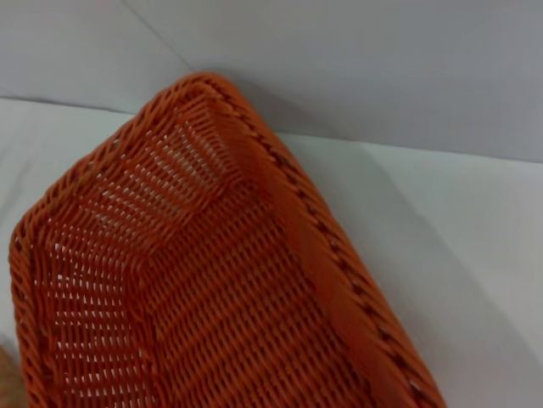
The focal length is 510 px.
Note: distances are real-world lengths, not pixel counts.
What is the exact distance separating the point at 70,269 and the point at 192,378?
11.8 centimetres

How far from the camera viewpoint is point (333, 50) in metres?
0.266

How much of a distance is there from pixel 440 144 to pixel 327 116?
7.5 cm

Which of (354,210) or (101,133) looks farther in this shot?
(101,133)

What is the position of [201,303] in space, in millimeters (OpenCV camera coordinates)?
(-54, 71, 369)

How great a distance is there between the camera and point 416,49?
0.789 ft

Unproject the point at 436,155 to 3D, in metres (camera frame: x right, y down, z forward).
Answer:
(0.102, -0.032, 0.331)

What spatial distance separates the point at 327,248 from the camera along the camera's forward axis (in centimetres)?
25.2

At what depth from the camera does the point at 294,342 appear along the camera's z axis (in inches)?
12.60

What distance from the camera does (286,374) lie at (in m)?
0.314

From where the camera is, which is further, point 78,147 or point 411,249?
point 78,147

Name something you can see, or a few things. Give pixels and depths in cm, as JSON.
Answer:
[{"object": "basket", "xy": [212, 281], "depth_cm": 37.0}]

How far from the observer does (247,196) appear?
0.388 meters

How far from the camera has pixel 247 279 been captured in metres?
0.357

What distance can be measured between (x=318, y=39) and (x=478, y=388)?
0.641 feet

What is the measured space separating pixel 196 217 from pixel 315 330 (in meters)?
0.140

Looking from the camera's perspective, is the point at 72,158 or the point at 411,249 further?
the point at 72,158

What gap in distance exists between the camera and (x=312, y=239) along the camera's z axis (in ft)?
0.883
